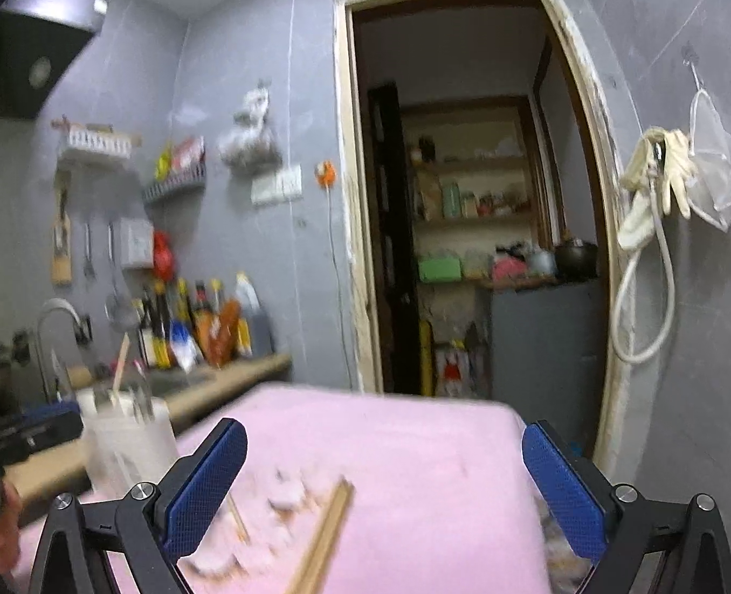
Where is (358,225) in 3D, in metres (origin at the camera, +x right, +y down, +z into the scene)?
(-0.019, -0.195, 0.884)

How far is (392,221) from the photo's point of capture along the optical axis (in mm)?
1653

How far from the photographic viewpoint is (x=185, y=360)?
0.848 m

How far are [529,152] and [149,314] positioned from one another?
2139mm

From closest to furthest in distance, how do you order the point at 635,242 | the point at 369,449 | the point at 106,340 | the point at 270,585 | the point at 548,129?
1. the point at 270,585
2. the point at 369,449
3. the point at 635,242
4. the point at 106,340
5. the point at 548,129

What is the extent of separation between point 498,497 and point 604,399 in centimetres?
74.0

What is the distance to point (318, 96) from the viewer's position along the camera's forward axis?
0.869 m

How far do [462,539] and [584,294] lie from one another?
1.120m

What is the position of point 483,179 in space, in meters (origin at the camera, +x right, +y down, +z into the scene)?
(0.761, -0.784, 1.992)

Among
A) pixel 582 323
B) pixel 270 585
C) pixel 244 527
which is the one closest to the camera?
pixel 270 585

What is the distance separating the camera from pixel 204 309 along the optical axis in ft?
3.262

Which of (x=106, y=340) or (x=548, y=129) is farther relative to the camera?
(x=548, y=129)

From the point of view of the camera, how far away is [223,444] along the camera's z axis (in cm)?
8.5

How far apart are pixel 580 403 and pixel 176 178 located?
5.459 ft

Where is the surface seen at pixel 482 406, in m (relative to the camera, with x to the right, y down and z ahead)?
(0.184, 0.170, 0.478)

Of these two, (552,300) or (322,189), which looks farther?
(552,300)

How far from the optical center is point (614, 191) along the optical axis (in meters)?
0.657

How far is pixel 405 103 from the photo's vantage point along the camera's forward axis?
1.939 meters

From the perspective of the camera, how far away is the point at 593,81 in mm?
618

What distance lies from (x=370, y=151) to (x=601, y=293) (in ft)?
2.658

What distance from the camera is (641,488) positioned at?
580mm

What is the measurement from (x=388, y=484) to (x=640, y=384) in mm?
791

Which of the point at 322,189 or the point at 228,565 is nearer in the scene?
the point at 228,565
